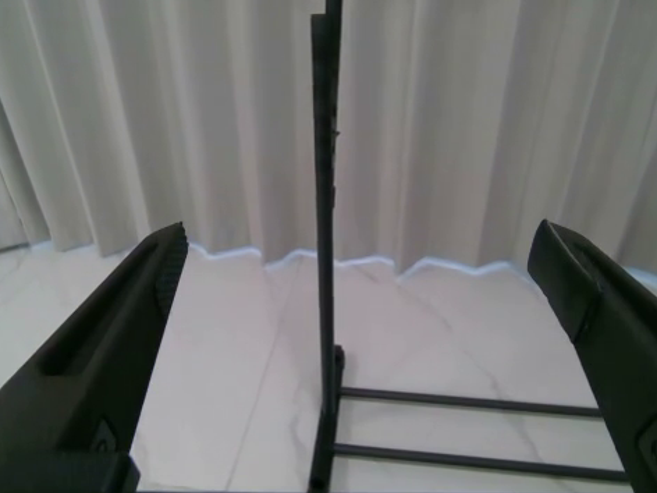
viewer distance to the point at (393,258): 140 centimetres
farther from viewpoint the point at (444,148) vs the point at (494,412): The point at (444,148)
the point at (578,135) depth from viewpoint: 115 centimetres
the point at (507,280) depth estimate: 136 centimetres
spatial distance the point at (444,148) to the point at (507,280): 44 centimetres
